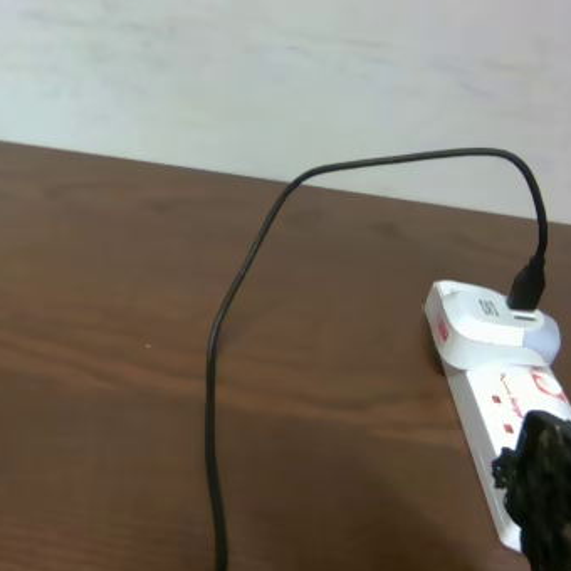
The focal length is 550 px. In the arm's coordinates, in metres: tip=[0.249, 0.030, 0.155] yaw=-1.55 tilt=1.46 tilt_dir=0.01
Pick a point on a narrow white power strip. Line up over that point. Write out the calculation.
Narrow white power strip: at (497, 343)
Going straight down, the gripper lands: below the picture
Offset right in the picture ≈ 0.172 m
Offset up in the picture ≈ 0.195 m
Picture right, in the arm's axes = (cos(yaw), sin(yaw)) = (cos(-1.55), sin(-1.55)) = (0.021, -1.000)
Picture up, in the arm's axes = (-sin(yaw), cos(yaw)) = (1.000, 0.021)
Move = offset right × picture right + offset up × picture up = 0.172 × (0.021, -1.000) + 0.195 × (1.000, 0.021) = (0.199, -0.168) m
Goal = tip + move = (0.249, 0.030) + (0.199, -0.168) = (0.448, -0.138) m
Distance to move = √(0.199² + (-0.168)²) = 0.260 m
Already lined up (within 0.02 m)? 0.260 ≥ 0.02, so no
